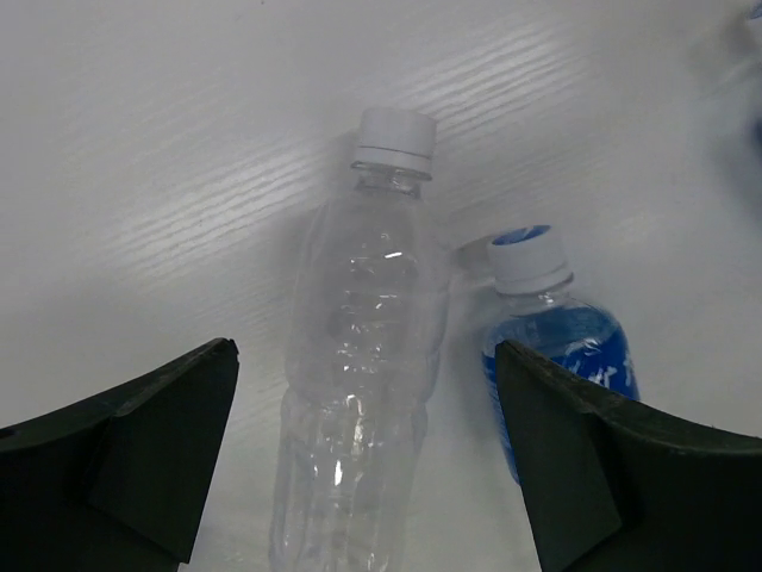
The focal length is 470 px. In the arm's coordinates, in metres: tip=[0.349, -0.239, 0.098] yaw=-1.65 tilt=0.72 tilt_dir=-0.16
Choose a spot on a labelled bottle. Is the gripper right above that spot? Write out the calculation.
Labelled bottle: pixel (369, 318)
Going straight down, the gripper lands at: (362, 301)
Error right in the picture ~ 0.004 m
Error up in the picture ~ -0.009 m
Picture right, in the arm's axes = (cos(yaw), sin(yaw)) = (cos(-1.65), sin(-1.65)) = (-0.079, -0.997)
Picture up, in the arm's axes = (-sin(yaw), cos(yaw)) = (0.997, -0.079)
Move = error right * picture right + error up * picture up = 0.004 * (-0.079, -0.997) + (-0.009) * (0.997, -0.079) = (-0.009, -0.003) m
Goal = tip + move = (0.349, -0.239) + (-0.009, -0.003) = (0.340, -0.242) m
Distance to move = sqrt((-0.009)**2 + (-0.003)**2) = 0.009 m
Lined up (within 0.02 m)? 0.009 < 0.02, so yes
